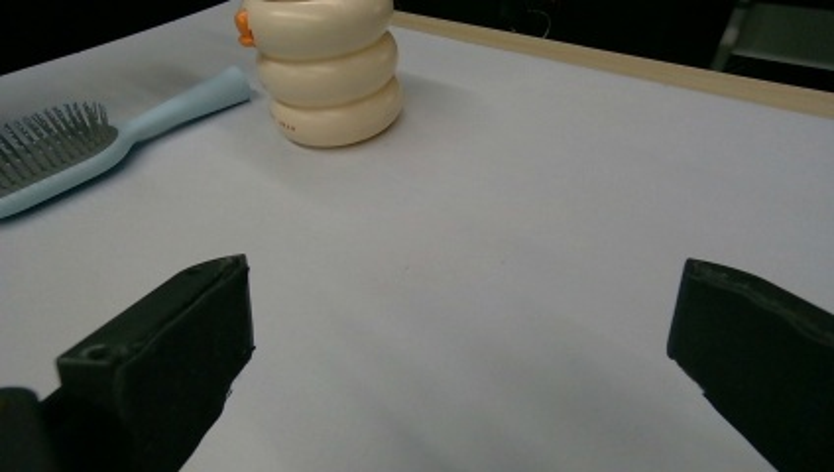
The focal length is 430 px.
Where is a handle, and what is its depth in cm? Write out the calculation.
Location: (221, 93)
Opposite edges: (120, 129), (247, 80)
Size in pixels = √((247 - 120)² + (129 - 80)²) = 136 px
Actual size ≈ 10.7 cm
Depth = focal length · actual size / size in pixels = 430 · 10.7 / 136 = 33.8 cm
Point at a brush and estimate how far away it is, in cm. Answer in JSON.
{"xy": [61, 144], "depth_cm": 31.1}
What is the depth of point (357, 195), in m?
0.276
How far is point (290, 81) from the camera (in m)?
0.279
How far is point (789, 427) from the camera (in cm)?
6.7
